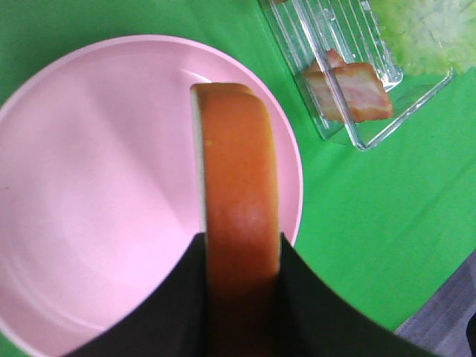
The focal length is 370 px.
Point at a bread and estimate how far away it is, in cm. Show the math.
Pixel: (232, 115)
Edge pixels: (206, 221), (276, 216)
Size in the image = √((276 - 206)² + (221 - 216)²) = 70 px
Actual size ≈ 1.7 cm
Depth = focal length × actual size / size in the image = 370 × 1.7 / 70 = 9.0 cm
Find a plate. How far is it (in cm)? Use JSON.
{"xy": [100, 204], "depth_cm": 23.3}
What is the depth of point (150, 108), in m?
0.245
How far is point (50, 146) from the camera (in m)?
0.216
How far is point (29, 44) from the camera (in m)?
0.220
